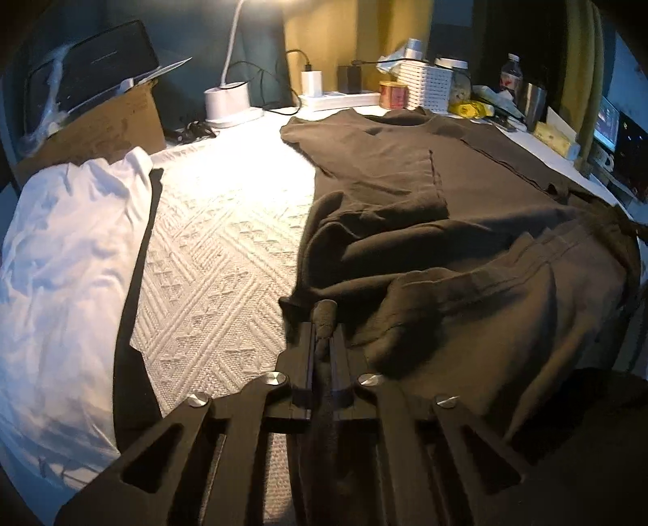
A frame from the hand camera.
If I'm looking through this camera, how far away is pixel (349, 88)?
(1) 28 in (2) 16 in (3) 47 in (4) 79 in
-> 2
If I'm looking through this camera, how far away is pixel (246, 217)?
(1) 8 in (2) 15 in
-> 1
If I'm looking through this camera, how far away is pixel (150, 217)?
(1) 4 in (2) 8 in (3) 14 in
-> 2
If I'm looking through this camera, how far away is pixel (295, 305)?
(1) 2 in (2) 5 in (3) 9 in (4) 3 in
-> 2
If I'm looking through this camera, how far away is pixel (312, 225)?
(1) 11 in (2) 6 in (3) 3 in (4) 2 in
-> 2
If I'm looking through this camera, how far away is pixel (226, 157)?
(1) 5 in (2) 3 in (3) 1 in (4) 11 in
-> 4
Depth to pixel (376, 356), please.
(1) 9 in (2) 4 in
-> 2
